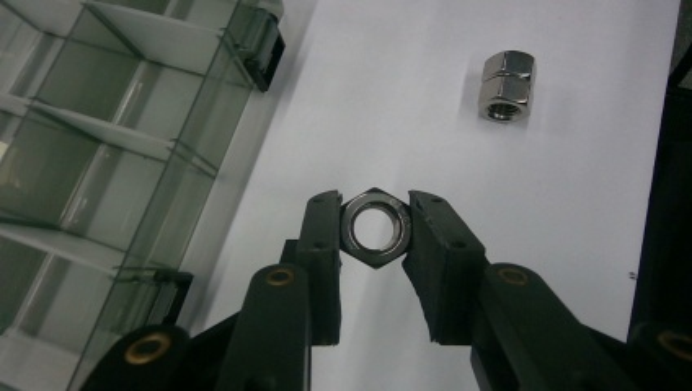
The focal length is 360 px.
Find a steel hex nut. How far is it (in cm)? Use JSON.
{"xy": [505, 100], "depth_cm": 15.1}
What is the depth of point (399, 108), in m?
0.173
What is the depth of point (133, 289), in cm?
12.4
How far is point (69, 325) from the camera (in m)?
0.157
